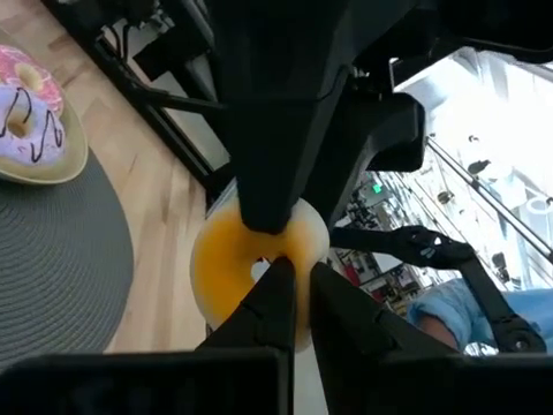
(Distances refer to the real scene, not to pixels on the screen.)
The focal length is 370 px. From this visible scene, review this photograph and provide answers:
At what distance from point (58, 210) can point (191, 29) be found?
714 millimetres

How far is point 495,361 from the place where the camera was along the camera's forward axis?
36 millimetres

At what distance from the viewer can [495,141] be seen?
461.8cm

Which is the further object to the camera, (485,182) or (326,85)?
(485,182)

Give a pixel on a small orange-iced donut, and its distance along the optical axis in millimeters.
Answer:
[228,264], 112 millimeters

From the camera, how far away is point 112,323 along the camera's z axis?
0.349 meters

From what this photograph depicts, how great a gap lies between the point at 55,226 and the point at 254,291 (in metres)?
0.331

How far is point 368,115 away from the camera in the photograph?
5.78 inches

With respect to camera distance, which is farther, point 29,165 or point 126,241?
point 126,241

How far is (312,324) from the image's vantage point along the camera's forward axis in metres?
0.093

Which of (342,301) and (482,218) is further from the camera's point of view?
(482,218)

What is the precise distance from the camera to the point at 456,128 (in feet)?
15.616

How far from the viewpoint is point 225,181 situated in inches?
30.43

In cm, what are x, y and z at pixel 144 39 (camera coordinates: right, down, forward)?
(-33.1, -42.0, 92.9)

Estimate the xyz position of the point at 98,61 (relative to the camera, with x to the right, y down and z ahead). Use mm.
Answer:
(-291, -238, 604)

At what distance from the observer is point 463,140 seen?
4.745 m

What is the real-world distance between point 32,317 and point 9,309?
0.018 metres

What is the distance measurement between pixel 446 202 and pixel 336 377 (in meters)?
5.314
